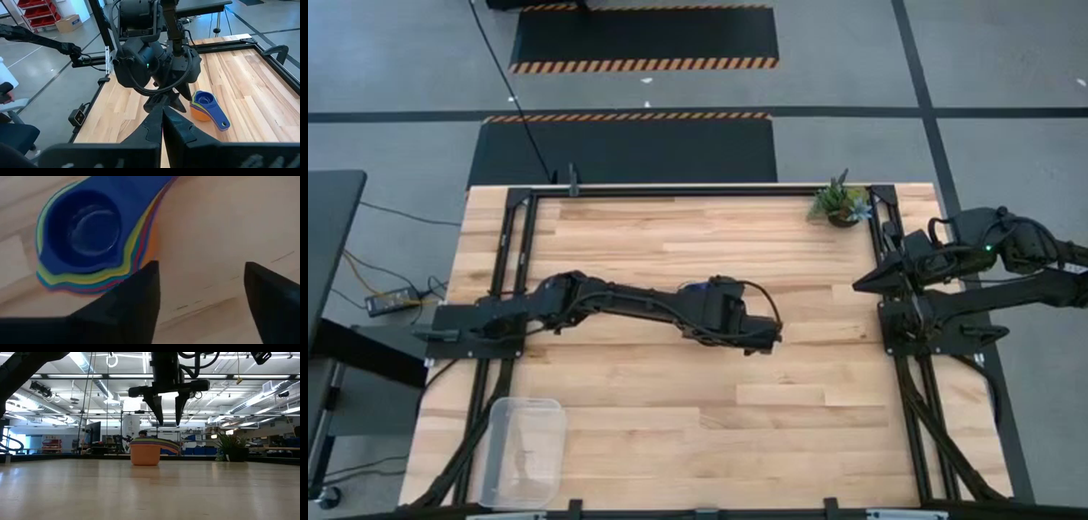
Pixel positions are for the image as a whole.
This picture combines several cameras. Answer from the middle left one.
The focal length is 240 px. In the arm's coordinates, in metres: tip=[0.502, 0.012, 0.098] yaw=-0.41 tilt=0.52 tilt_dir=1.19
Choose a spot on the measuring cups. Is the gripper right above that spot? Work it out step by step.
Measuring cups: at (106, 227)
Going straight down, the gripper lands at: (198, 273)
Gap right in the image ≈ -0.063 m
Gap up in the image ≈ 0.032 m
Image right, in the arm's axes = (cos(yaw), sin(yaw)) = (cos(-0.41), sin(-0.41)) = (0.917, -0.399)
Image up, in the arm's axes = (-sin(yaw), cos(yaw)) = (0.399, 0.917)
Move = gap right · image right + gap up · image up = -0.063 · (0.917, -0.399) + 0.032 · (0.399, 0.917) = (-0.045, 0.054) m
New position = tip + move = (0.502, 0.012) + (-0.045, 0.054) = (0.457, 0.066) m
Distance to move = √((-0.045)² + 0.054²) = 0.070 m
Lined up (within 0.02 m)? 0.070 ≥ 0.02, so no
